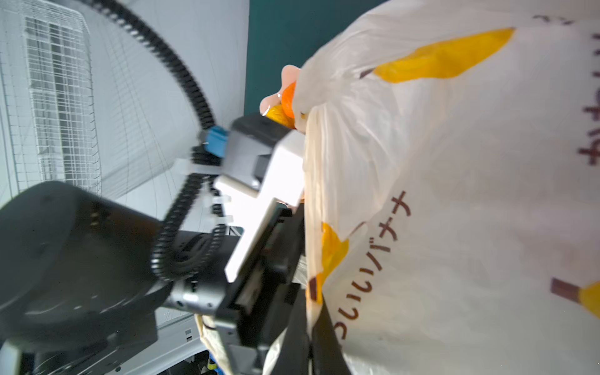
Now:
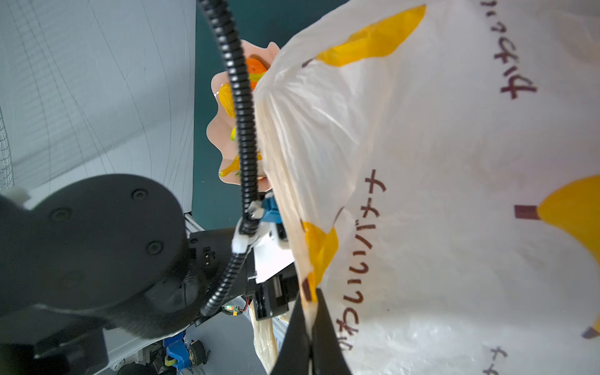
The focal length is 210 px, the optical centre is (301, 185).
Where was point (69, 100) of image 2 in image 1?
[144, 126]
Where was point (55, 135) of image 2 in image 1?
[131, 155]
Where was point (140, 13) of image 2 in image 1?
[203, 49]
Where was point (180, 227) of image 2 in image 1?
moved
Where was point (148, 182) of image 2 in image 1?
moved
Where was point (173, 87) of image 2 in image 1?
[225, 111]
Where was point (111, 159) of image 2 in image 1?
[171, 176]
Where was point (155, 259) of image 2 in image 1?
moved
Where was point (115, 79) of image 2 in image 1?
[179, 107]
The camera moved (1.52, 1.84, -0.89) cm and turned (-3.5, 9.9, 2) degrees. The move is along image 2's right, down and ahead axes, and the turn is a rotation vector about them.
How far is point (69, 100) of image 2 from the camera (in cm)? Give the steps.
Same point in image 1: (144, 126)
Lens distortion: small
Corrected for the turn = (144, 126) rotated by (3.5, -9.9, -2) degrees = (71, 108)
Disparity in y = 108 − 100 = 8 px, too small to triangulate
Estimated depth ≈ 47.1 cm
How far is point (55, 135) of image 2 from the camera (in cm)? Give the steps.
Same point in image 1: (131, 155)
Lens distortion: small
Corrected for the turn = (131, 155) rotated by (3.5, -9.9, -2) degrees = (56, 143)
Disparity in y = 143 − 135 = 8 px, too small to triangulate
Estimated depth ≈ 47.6 cm
